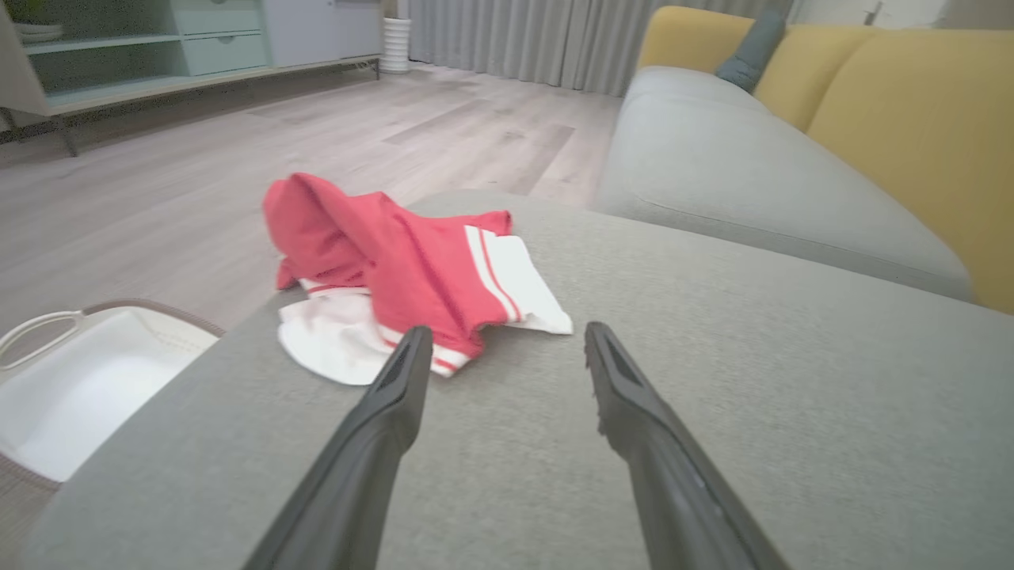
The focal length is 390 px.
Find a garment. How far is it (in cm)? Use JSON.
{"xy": [396, 270], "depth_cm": 22.0}
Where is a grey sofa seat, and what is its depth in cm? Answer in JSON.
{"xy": [716, 172], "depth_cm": 64.2}
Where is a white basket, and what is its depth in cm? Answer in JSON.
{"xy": [85, 381], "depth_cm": 50.9}
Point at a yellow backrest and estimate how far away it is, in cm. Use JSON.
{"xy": [913, 119], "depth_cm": 80.2}
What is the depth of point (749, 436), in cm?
20.7
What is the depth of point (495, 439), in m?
0.198
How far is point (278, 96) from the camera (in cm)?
213.1
